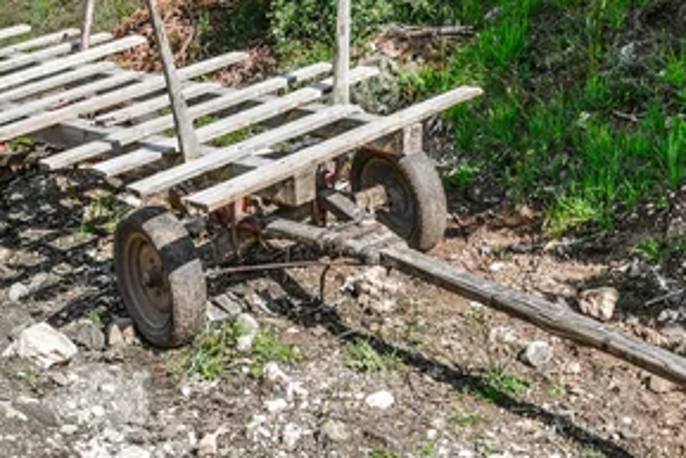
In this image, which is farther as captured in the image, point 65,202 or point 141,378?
point 65,202

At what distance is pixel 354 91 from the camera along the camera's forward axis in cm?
683

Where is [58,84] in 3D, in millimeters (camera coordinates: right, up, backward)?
(-1755, 893, -6137)

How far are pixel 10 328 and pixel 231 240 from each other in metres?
1.28

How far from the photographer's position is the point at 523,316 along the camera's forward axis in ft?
13.5

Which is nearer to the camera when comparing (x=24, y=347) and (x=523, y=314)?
(x=523, y=314)

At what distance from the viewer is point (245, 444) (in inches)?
172

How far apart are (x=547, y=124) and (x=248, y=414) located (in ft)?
9.22

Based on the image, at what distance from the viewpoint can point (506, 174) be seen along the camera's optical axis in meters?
6.15

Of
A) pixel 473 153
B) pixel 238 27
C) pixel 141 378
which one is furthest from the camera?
pixel 238 27

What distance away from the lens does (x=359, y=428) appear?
441 cm

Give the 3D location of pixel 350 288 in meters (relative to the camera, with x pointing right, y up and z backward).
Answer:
(0.04, -0.34, -5.57)

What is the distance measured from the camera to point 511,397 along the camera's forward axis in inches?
180

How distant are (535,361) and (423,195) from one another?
45.6 inches

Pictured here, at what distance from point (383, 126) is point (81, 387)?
6.49 feet

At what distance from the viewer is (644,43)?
6.31 metres

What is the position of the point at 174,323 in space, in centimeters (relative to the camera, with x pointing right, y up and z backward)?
(-83, -47, -487)

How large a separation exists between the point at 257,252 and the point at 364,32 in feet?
7.51

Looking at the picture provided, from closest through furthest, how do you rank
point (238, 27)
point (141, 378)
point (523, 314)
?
point (523, 314)
point (141, 378)
point (238, 27)

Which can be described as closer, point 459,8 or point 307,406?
point 307,406

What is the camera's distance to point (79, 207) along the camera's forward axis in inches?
268

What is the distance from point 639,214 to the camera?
18.3 feet

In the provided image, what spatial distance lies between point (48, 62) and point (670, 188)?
3929mm
